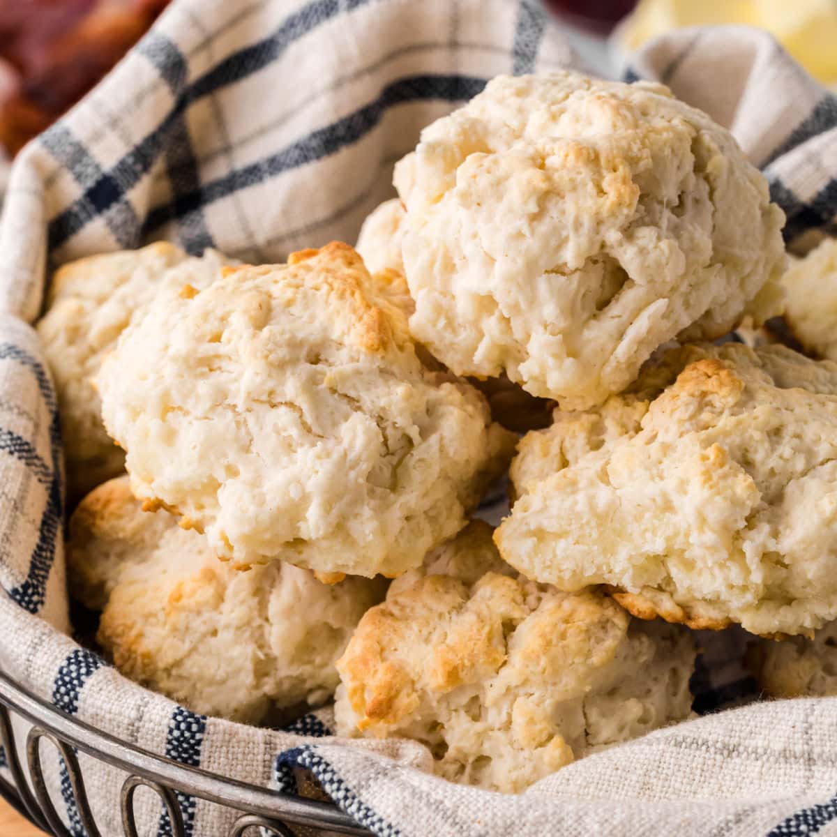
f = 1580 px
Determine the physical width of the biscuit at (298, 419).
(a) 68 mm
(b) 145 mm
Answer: a
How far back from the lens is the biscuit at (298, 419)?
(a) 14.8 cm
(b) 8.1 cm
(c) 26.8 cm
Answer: c
